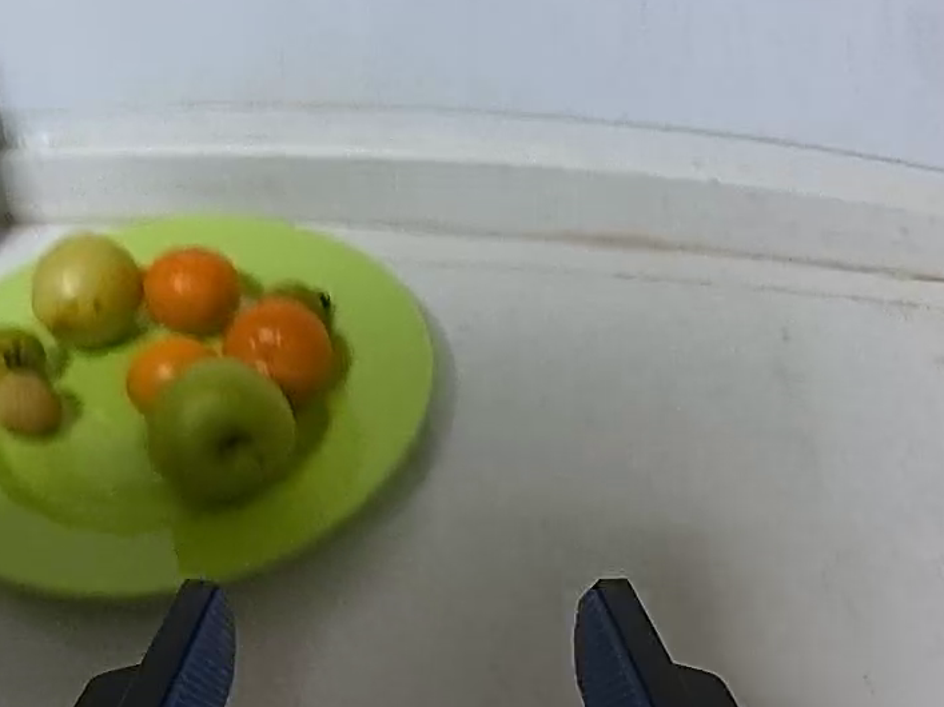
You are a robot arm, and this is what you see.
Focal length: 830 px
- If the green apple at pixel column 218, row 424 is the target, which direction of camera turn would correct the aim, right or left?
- Left.
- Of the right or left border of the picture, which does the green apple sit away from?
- Right.
